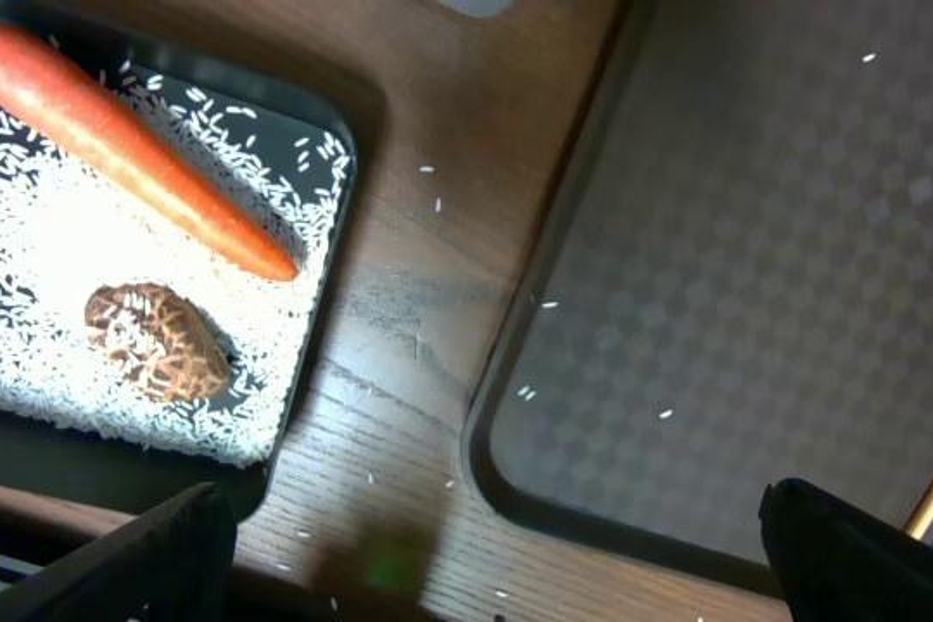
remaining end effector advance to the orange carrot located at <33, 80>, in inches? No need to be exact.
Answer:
6
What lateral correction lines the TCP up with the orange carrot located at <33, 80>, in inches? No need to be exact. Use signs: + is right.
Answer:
-7
